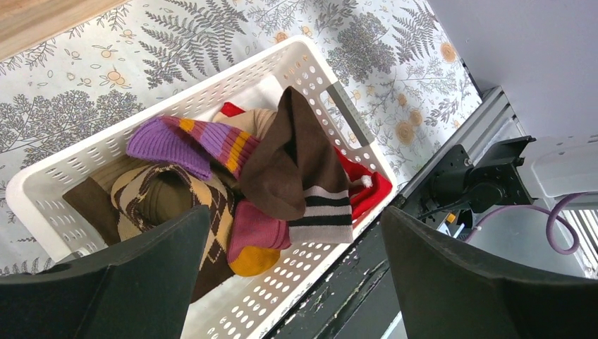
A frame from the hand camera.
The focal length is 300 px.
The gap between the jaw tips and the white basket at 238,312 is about 0.21m.
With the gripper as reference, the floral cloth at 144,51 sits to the left.
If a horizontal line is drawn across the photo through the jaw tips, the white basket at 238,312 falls below it.
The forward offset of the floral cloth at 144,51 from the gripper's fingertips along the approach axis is 0.23m.
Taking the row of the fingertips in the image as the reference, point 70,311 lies below it.
